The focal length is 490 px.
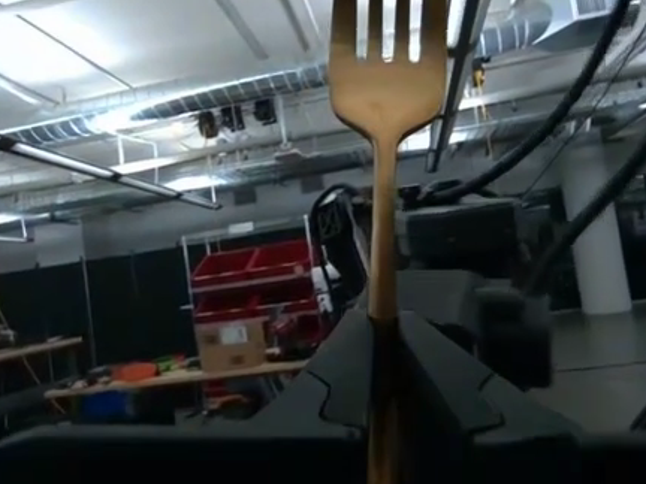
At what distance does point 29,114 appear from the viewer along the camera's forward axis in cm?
397.8

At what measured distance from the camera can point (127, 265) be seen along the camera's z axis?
432.1 cm

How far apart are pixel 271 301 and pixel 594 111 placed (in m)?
3.545

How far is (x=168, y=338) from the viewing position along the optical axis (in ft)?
13.166

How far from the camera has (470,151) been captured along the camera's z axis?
4670 mm

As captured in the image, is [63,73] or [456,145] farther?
[456,145]

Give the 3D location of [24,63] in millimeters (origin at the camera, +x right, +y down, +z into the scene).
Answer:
(-2084, -1249, 3498)

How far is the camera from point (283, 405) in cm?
6.4

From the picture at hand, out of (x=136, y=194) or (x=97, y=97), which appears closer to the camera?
(x=97, y=97)

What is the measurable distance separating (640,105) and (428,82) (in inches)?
216.63

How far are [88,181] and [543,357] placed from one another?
5.128m

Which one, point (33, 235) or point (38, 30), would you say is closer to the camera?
point (38, 30)

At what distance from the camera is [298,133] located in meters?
4.649

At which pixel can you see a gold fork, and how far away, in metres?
[383,206], 0.103 metres

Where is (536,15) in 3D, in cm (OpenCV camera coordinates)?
(140.0, -148.6, 313.6)

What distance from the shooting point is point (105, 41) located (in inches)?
134.88

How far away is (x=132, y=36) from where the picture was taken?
341.8cm

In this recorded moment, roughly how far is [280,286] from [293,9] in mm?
1947
